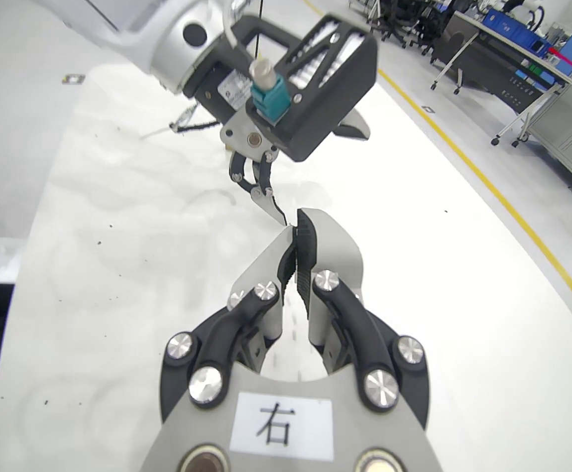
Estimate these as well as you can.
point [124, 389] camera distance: 6.7 inches
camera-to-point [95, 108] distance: 13.7 inches
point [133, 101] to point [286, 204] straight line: 12.8 inches
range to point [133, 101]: 14.6 inches
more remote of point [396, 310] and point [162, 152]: Point [162, 152]
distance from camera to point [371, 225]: 11.4 inches
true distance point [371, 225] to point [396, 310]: 4.1 inches
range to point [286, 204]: 11.4 inches
